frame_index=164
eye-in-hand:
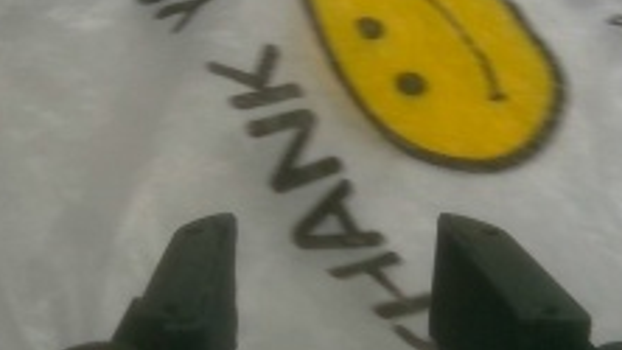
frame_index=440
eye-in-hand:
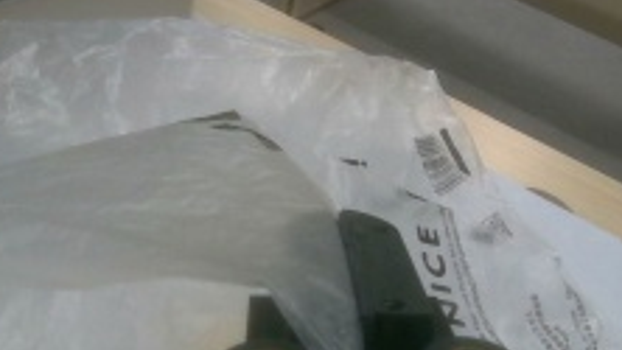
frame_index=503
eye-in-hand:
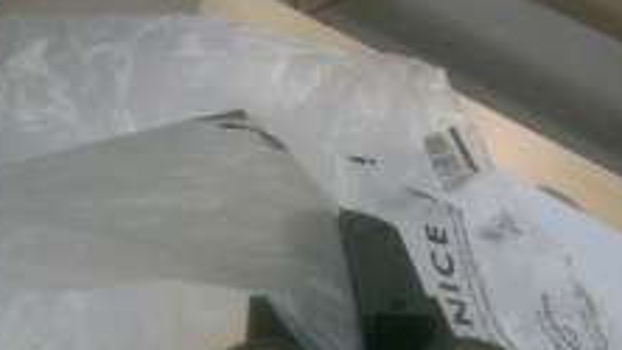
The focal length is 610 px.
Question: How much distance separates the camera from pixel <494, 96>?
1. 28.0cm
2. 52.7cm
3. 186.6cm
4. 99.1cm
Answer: 3

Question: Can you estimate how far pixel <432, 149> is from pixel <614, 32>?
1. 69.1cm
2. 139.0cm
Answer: 2

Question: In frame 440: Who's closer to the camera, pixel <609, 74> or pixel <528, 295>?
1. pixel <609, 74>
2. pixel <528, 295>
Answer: 2

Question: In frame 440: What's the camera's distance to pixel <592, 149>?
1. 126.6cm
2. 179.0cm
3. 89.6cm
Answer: 2

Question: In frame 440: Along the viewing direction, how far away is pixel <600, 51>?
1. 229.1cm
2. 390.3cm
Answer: 1

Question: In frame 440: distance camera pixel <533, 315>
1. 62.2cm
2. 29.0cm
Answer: 2

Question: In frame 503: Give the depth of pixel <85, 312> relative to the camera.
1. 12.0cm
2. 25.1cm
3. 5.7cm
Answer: 2

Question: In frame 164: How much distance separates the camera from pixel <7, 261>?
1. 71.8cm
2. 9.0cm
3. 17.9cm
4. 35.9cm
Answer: 3

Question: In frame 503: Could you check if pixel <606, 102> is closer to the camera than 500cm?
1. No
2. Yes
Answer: 2

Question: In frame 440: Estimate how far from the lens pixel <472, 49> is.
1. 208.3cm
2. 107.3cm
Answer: 1

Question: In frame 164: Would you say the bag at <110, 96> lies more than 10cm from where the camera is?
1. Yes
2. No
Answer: 1

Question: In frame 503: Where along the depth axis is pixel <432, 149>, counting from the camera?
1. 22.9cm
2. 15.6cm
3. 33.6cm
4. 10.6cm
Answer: 3

